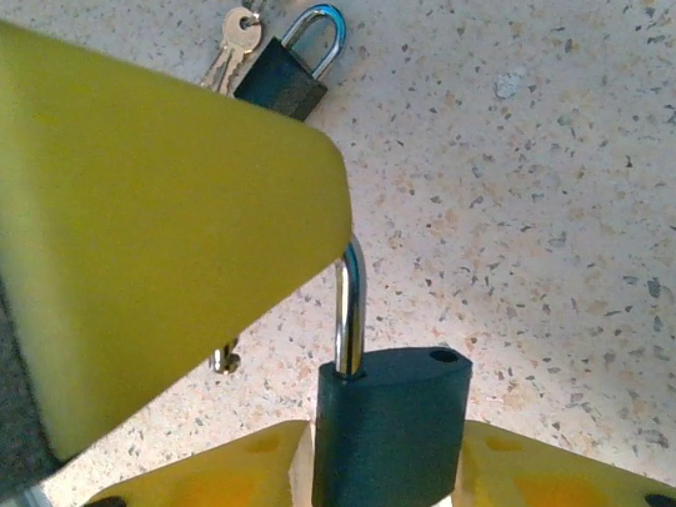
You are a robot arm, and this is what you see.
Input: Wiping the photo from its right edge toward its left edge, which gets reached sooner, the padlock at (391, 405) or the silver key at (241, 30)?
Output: the padlock
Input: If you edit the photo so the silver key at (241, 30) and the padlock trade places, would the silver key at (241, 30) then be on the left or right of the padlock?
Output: right
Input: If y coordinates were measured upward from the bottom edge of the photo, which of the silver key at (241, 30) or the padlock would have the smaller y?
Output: the padlock
